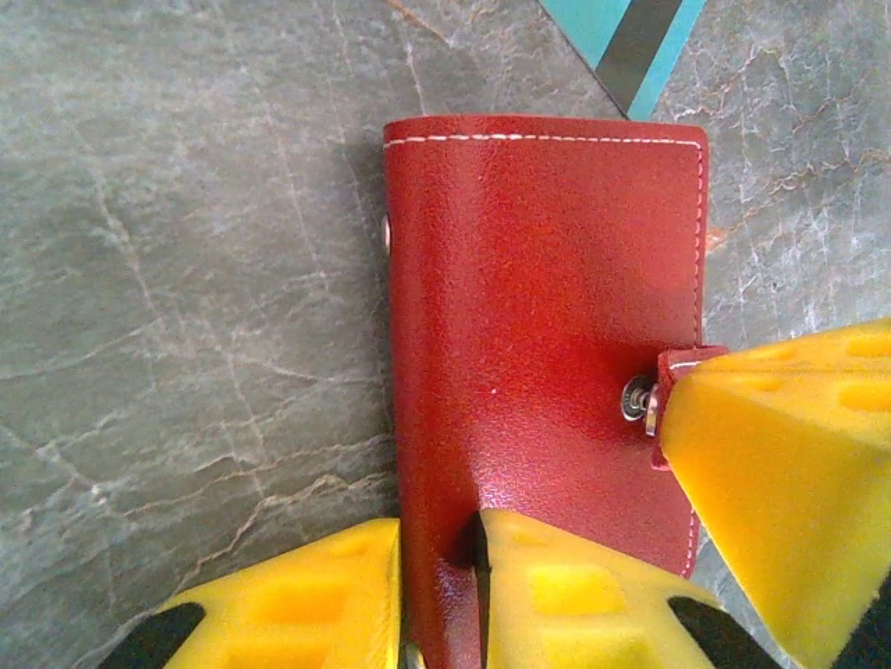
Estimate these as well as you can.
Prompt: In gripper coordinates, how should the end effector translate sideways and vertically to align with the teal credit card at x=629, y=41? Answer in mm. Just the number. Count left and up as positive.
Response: (-38, 78)

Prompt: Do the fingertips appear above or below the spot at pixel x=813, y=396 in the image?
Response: Below

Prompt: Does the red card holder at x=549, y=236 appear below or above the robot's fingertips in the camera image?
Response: Above

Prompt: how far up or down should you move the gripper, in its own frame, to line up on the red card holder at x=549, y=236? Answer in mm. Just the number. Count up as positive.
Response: 48

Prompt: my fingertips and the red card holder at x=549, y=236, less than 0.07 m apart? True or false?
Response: True

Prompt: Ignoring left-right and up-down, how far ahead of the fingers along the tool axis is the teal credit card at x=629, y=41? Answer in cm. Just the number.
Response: 6.2

